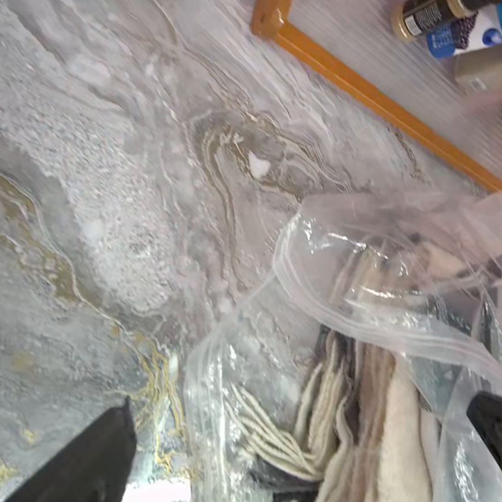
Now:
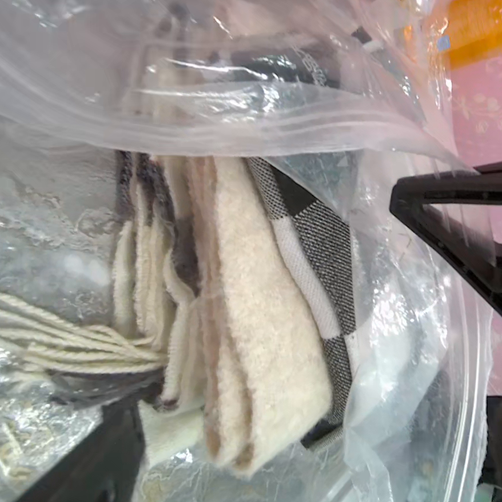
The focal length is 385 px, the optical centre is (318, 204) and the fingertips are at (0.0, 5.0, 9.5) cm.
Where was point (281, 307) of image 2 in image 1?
[413, 479]
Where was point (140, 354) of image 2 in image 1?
[305, 466]
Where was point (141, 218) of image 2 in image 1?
[330, 365]
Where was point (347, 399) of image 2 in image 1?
out of view
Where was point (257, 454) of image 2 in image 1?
out of view
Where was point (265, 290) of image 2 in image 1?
[405, 462]
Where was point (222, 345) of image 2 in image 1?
[368, 492]
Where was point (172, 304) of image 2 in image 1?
[336, 439]
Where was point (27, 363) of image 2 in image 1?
[249, 445]
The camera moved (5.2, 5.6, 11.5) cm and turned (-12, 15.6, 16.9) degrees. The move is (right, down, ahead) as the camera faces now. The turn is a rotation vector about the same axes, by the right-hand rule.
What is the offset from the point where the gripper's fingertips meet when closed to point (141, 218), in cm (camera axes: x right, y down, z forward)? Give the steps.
Same point in image 1: (330, 365)
Lens distortion: small
With the camera's turn undone = (330, 365) rotated by (12, -15.6, -16.9) degrees = (260, 284)
Disparity in x = 260 - 141 = 119 px
Pixels from centre = 260 - 318 = -58 px
Depth = (focal length × move right - pixels from centre × move ahead) / disparity = (385 × 5.2 - (-58) × 11.5) / 119 = (2002 - (-667)) / 119 = 2669 / 119 = 22.4 cm
Right of the camera = (x - centre x) × depth / focal length = (141 - 318) × 22.4 / 385 = -10.3 cm
Down from the camera = (y - centre y) × depth / focal length = (218 - 204) × 22.4 / 385 = 0.8 cm
Offset = (right, down, depth) - fingertips = (-10.3, 0.8, 22.4) - (0.0, 5.0, 9.5) = (-10.3, -4.2, 12.9) cm
Is that point where the fingertips would close? no
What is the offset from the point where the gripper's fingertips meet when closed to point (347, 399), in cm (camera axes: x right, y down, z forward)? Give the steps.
Same point in image 1: out of view, so can't triangulate
Depth ≈ 24.7 cm
Right of the camera ≈ 1.8 cm
Down from the camera ≈ 11.7 cm
Offset = (right, down, depth) - fingertips = (1.8, 11.7, 24.7) - (0.0, 5.0, 9.5) = (1.8, 6.7, 15.2) cm
Is that point where the fingertips would close? no
